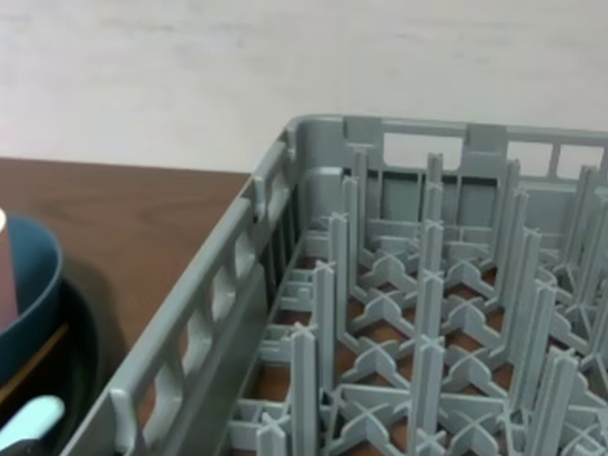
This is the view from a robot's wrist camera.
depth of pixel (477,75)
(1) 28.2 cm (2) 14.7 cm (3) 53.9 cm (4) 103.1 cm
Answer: (3) 53.9 cm
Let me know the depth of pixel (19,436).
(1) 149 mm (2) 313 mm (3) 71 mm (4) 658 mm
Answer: (2) 313 mm
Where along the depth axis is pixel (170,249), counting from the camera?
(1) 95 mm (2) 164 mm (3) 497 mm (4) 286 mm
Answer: (3) 497 mm
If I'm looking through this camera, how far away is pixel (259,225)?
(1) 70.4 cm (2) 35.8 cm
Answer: (2) 35.8 cm
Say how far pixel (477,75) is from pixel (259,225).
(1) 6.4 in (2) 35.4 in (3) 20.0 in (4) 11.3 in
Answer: (4) 11.3 in
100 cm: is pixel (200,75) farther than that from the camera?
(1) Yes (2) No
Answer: (2) No
